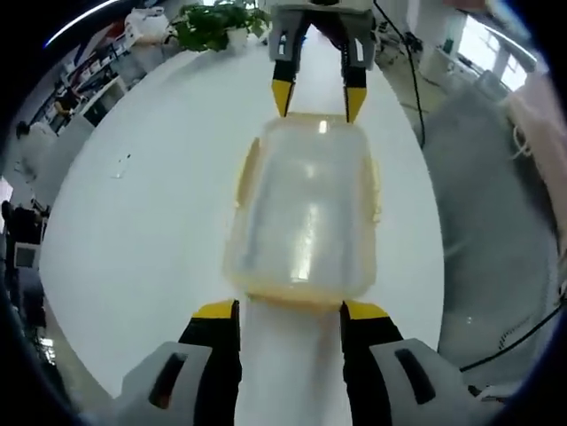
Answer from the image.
Operator: i need the depth for the white table at <151, 231>
I need it in m. Answer in JSON.
Robot: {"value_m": 0.214}
Operator: I'm trying to figure out if the point at <224, 205> or the point at <283, 101> is closer to the camera. Which? Answer in JSON.
Robot: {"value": "point at <283, 101>"}
Operator: Which one is more distant from the lens: the point at <221, 86> or the point at <341, 265>? Answer in JSON.
Robot: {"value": "point at <221, 86>"}
Operator: If I'm looking through this camera, how far away is the point at <203, 98>, in m? Answer in JSON.
Robot: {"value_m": 0.354}
Operator: Let me check the distance from the point at <205, 288> to the point at <203, 98>. I need it in m. Answer in JSON.
Robot: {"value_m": 0.410}
Operator: Can you tell if the point at <301, 90> is more than 0.5 metres away from the camera? Answer in JSON.
Robot: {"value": false}
